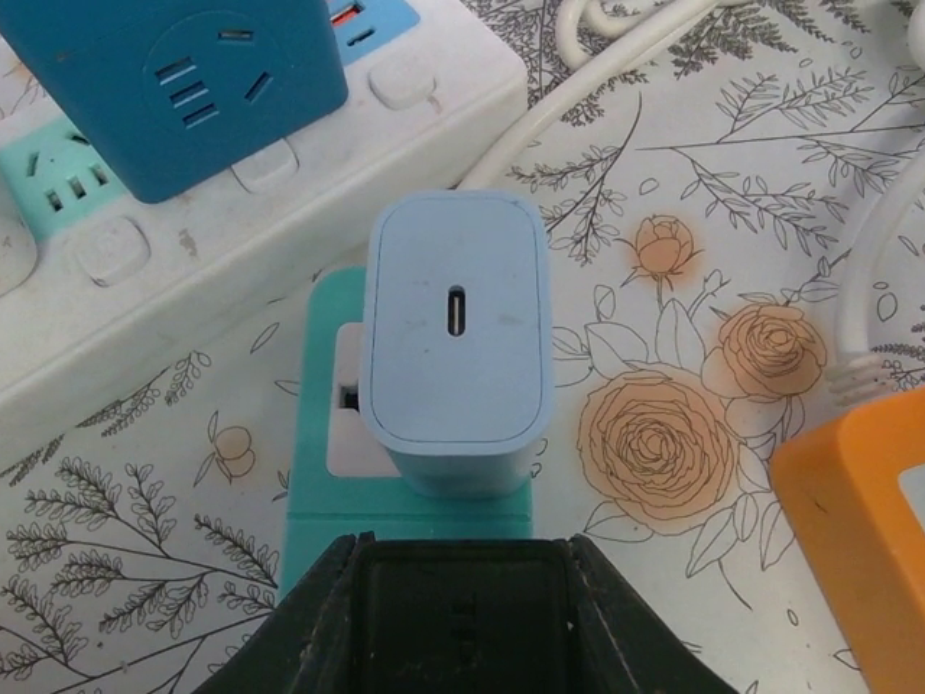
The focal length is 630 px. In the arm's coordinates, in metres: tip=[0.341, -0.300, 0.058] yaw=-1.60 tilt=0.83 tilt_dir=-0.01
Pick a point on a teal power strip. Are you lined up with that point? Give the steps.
Teal power strip: at (337, 505)
Spot straight below the gripper: (461, 571)
Error right in the picture ≈ -0.024 m
Error up in the picture ≈ 0.014 m
Picture right, in the arm's axes = (cos(yaw), sin(yaw)) = (cos(-1.60), sin(-1.60)) = (-0.029, -1.000)
Picture up, in the arm's axes = (-sin(yaw), cos(yaw)) = (1.000, -0.029)
Move = error right × picture right + error up × picture up = -0.024 × (-0.029, -1.000) + 0.014 × (1.000, -0.029) = (0.015, 0.024) m
Goal = tip + move = (0.341, -0.300) + (0.015, 0.024) = (0.356, -0.276) m
Distance to move = √(0.015² + 0.024²) = 0.028 m
Lined up (within 0.02 m)? 0.028 ≥ 0.02, so no
